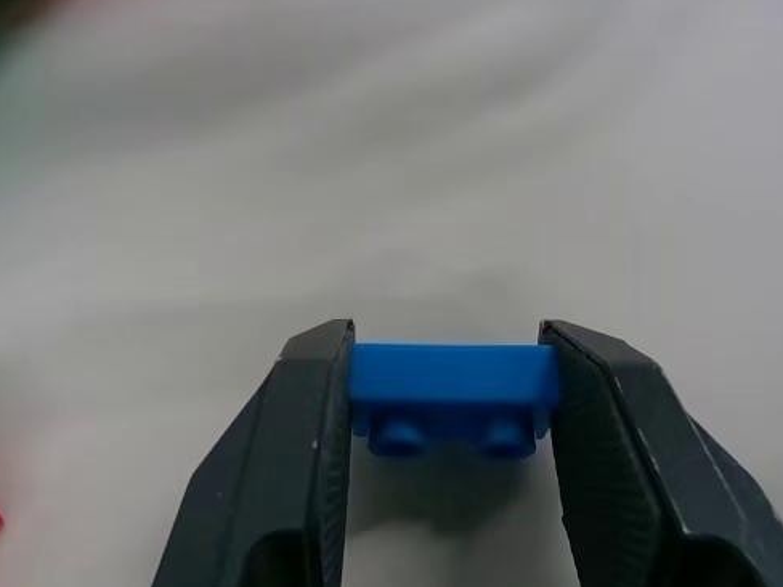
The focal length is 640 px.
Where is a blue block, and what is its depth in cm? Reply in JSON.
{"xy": [453, 387], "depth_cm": 9.6}
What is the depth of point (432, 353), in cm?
9.9
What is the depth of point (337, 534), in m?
0.083
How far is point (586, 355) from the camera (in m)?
0.087
